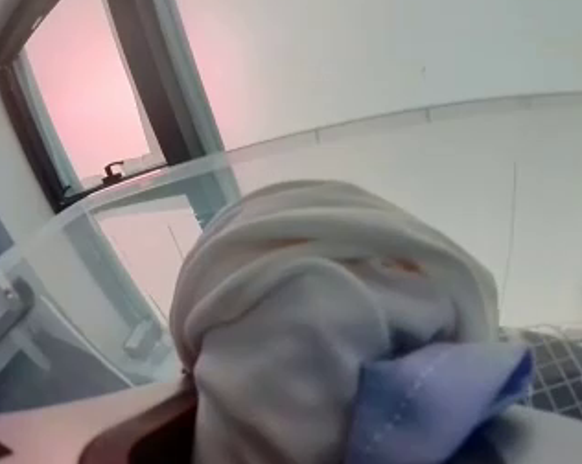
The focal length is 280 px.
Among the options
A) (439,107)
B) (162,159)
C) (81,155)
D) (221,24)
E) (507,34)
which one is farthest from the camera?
(81,155)

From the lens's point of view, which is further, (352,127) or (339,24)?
(339,24)

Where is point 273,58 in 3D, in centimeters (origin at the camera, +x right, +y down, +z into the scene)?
(-4.2, -44.1, 63.5)

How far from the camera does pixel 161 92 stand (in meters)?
0.647

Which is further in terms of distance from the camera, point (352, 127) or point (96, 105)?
point (96, 105)

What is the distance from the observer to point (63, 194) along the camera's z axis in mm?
1079

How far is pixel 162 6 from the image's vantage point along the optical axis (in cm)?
57.4

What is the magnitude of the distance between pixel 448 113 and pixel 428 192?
0.249 feet

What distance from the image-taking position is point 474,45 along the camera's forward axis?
0.498 meters

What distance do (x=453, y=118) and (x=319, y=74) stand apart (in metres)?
0.511

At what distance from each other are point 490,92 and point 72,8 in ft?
4.123

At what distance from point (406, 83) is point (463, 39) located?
0.170 meters

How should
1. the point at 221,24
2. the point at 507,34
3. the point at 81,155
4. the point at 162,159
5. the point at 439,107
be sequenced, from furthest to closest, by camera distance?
the point at 81,155 > the point at 162,159 > the point at 221,24 > the point at 507,34 > the point at 439,107

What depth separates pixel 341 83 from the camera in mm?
632

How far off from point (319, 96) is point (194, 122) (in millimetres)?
349

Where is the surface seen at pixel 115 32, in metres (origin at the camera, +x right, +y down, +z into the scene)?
(-0.505, -0.582, 0.618)

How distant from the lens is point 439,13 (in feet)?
1.592

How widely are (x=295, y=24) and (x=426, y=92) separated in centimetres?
35.3

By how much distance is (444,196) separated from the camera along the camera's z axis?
0.826 feet

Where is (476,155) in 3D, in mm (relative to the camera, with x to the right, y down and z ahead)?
(172, -71, 228)

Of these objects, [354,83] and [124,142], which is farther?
[124,142]

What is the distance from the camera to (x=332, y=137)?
0.243m

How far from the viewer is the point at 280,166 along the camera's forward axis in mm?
264
